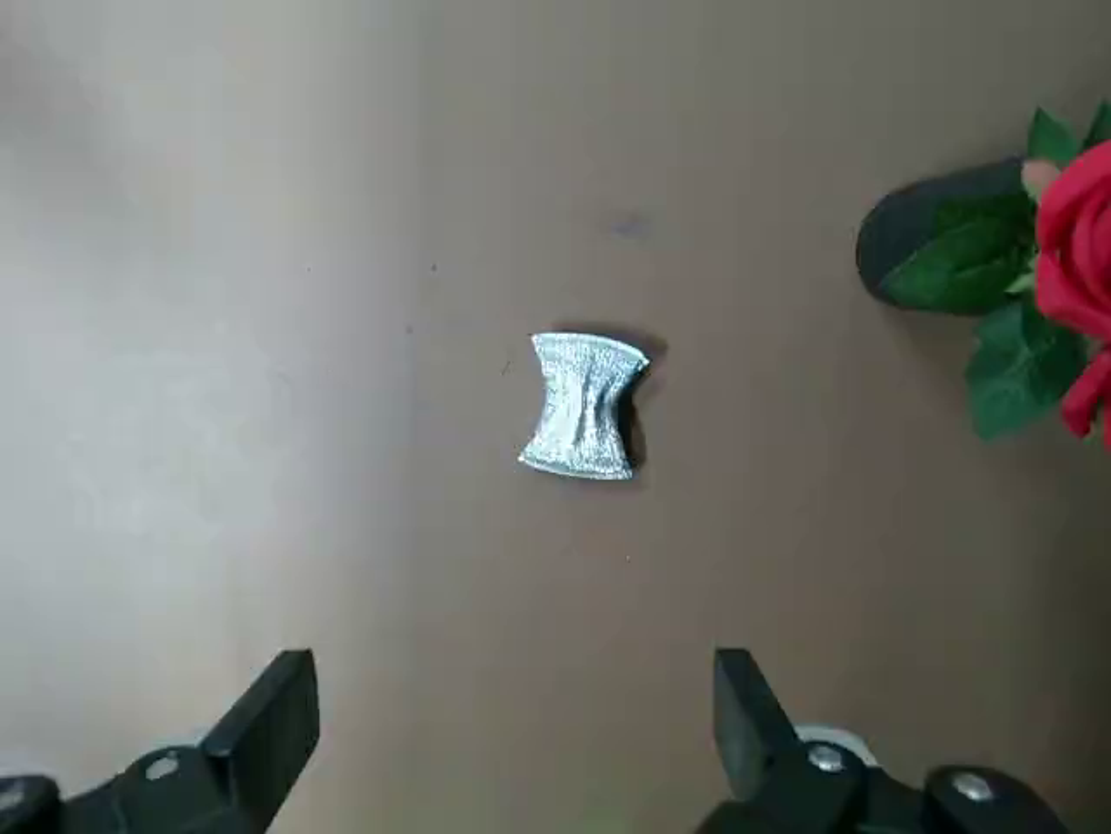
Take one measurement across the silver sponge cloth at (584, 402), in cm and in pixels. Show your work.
Actual size: about 12.0 cm
Edges: (576, 477), (592, 335)
Apparent size = sqrt((592 - 576)^2 + (477 - 335)^2) = 143 px
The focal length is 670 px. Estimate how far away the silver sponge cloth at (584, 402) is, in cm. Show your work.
Depth = focal length * actual size / apparent size = 670 * 12.0 / 143 = 56.2 cm
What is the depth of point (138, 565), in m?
0.619
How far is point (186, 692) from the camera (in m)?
0.645
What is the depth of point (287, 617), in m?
0.624
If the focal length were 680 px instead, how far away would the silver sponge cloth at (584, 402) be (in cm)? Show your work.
Depth = focal length * actual size / apparent size = 680 * 12.0 / 143 = 57.1 cm
